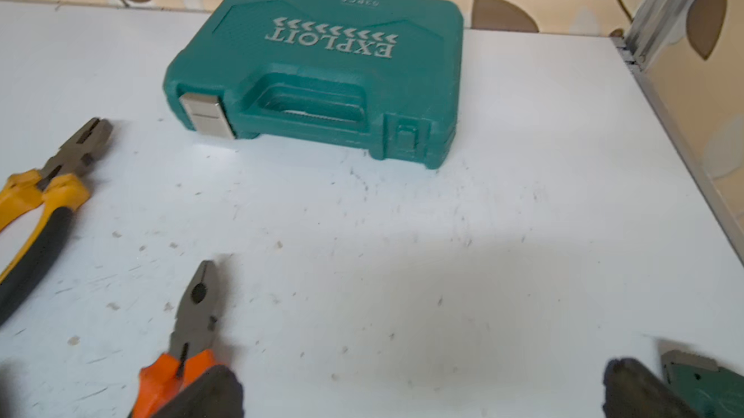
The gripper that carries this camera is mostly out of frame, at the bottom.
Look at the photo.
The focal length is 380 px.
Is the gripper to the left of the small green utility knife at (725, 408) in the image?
yes

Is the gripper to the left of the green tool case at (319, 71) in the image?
no

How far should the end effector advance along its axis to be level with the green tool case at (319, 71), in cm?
~27.2cm

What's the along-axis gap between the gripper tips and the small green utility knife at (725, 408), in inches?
~3.5in

